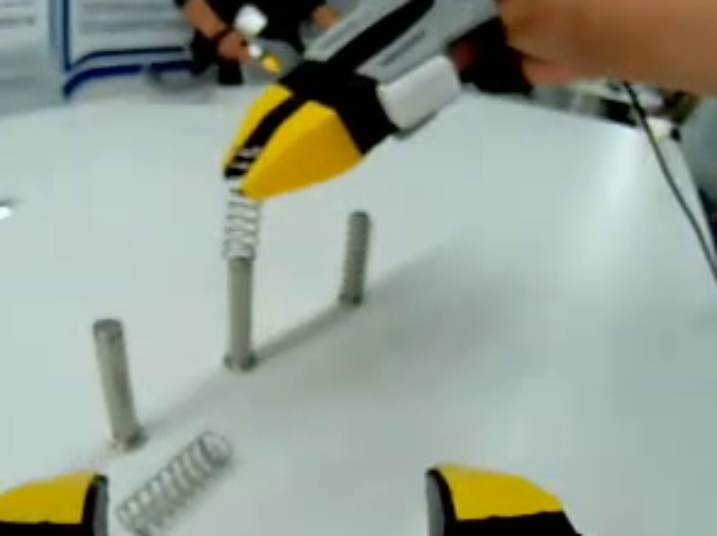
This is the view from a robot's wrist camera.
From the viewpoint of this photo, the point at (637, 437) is 0.228 m away.
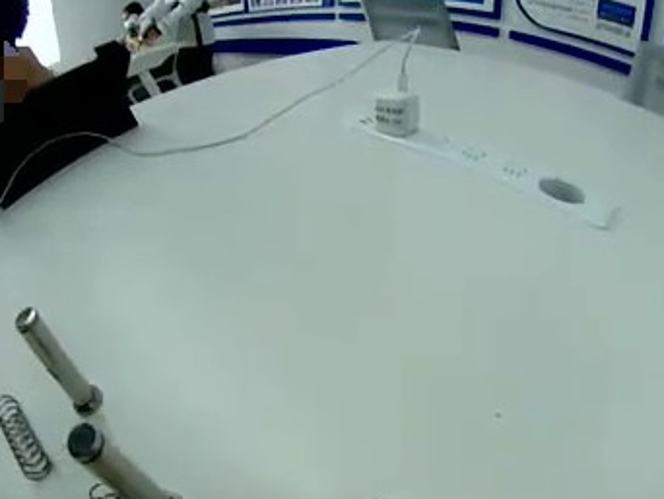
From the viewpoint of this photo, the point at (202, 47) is 2.040 m away.
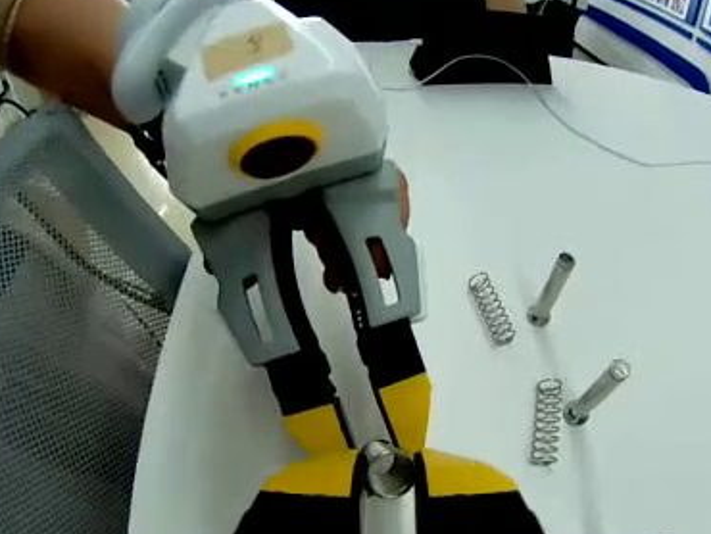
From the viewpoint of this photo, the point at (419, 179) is 0.366 m away.
